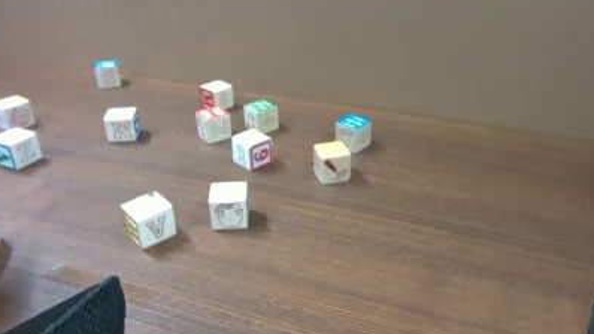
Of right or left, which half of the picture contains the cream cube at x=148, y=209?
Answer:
left
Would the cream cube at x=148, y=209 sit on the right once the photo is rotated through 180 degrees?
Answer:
yes
